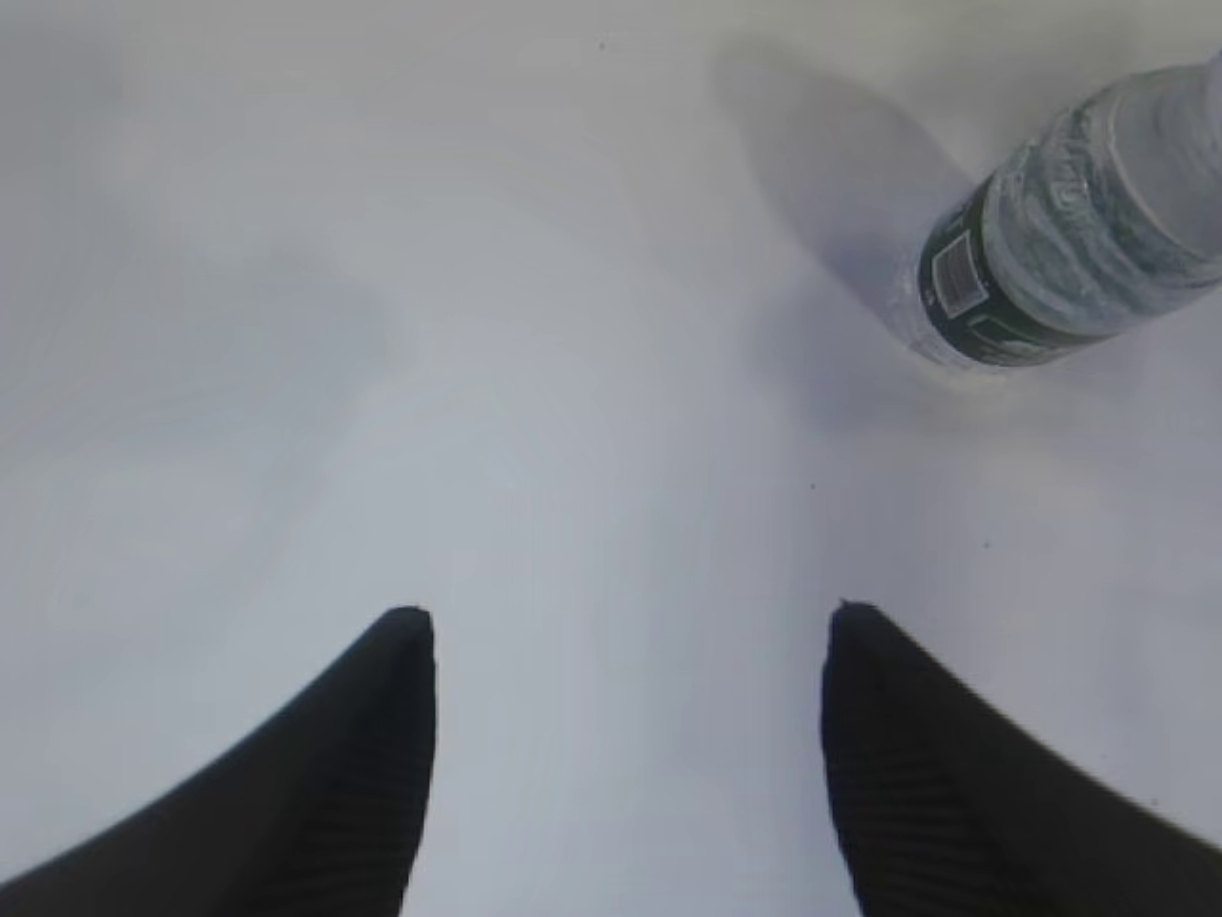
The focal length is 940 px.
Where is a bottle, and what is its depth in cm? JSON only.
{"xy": [1089, 237], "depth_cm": 22.9}
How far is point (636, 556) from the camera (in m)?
0.329
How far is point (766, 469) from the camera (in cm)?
33.4
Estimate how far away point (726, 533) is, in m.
0.331
